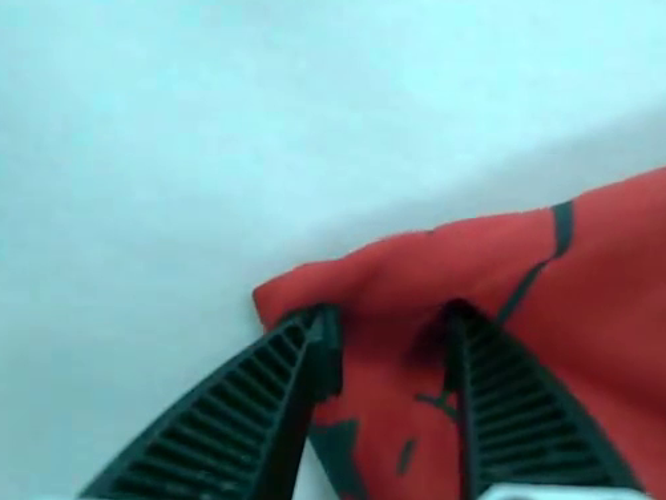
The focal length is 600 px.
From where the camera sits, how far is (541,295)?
0.406ft

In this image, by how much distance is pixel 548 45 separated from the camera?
0.122 meters

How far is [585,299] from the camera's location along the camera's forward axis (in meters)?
0.123

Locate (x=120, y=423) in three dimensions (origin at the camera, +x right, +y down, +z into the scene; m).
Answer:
(-0.051, 0.041, 0.148)

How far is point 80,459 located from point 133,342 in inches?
1.32

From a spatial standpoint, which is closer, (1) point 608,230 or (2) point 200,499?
(2) point 200,499

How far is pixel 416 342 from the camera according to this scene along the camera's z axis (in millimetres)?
132

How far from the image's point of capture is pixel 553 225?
0.122 m

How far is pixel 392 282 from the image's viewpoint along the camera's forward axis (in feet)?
0.414

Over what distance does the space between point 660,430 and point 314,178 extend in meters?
0.094

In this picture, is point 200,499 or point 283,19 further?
point 283,19

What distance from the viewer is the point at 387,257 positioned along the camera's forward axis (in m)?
0.125

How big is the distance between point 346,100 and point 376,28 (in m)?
0.016

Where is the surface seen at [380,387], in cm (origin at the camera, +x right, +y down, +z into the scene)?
(1.1, 3.1, 13.4)

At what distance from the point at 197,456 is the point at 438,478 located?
0.064 meters

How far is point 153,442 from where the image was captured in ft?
0.301

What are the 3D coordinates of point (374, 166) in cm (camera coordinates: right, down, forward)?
(0.9, -1.8, 13.0)

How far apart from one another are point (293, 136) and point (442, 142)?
32 millimetres

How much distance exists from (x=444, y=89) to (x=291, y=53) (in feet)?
0.109

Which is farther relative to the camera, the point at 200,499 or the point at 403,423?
the point at 403,423

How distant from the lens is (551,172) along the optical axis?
12.7 cm
